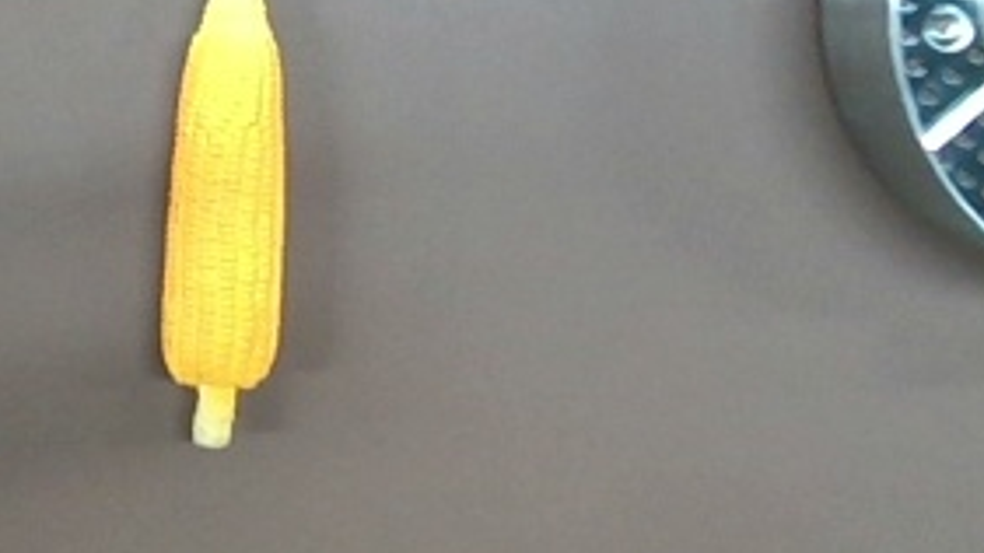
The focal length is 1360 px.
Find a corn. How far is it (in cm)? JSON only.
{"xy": [218, 257], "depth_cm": 55.6}
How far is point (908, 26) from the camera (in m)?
0.581
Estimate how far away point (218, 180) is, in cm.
55.2
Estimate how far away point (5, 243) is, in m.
0.599
